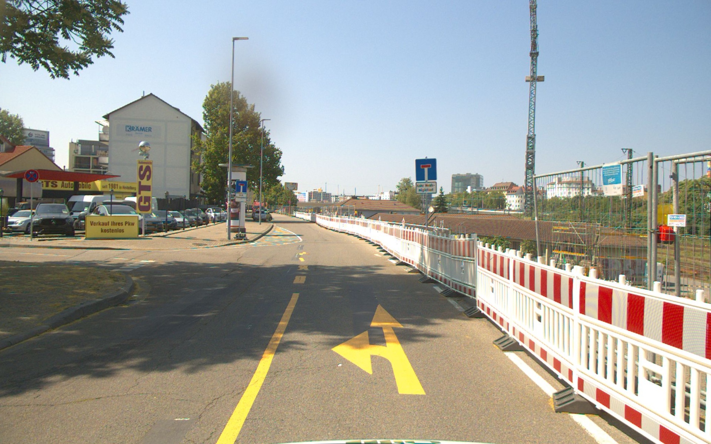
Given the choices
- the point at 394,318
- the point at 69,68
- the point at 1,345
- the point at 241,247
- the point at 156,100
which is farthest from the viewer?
the point at 156,100

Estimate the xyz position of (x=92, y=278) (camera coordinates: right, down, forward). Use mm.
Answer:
(-5630, 1207, 12499)

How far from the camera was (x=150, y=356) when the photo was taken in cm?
672

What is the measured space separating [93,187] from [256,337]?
5885cm

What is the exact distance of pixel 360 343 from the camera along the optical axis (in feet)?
23.8

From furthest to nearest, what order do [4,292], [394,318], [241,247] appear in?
[241,247] → [4,292] → [394,318]

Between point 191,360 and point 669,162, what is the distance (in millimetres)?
5032

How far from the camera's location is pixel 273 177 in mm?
79773

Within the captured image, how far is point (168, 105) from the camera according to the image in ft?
253

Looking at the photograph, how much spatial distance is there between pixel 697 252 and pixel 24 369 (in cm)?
640

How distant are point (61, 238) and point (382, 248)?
15.9m

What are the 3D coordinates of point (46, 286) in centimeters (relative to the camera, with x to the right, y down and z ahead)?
(-590, 121, 1122)

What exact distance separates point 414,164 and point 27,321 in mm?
10945

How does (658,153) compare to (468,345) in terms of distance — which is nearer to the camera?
(658,153)

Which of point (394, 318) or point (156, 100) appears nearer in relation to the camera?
point (394, 318)

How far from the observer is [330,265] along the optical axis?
57.3 feet

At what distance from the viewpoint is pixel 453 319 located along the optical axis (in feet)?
29.2

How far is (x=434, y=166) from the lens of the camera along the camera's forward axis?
16.8 metres

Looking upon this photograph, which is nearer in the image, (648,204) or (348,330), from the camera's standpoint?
(648,204)

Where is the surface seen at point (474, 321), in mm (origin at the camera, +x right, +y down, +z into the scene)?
(1666, 1436, 8756)

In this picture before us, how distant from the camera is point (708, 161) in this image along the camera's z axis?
4497 mm

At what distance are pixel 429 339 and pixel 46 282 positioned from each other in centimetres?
826

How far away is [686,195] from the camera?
16.1 ft
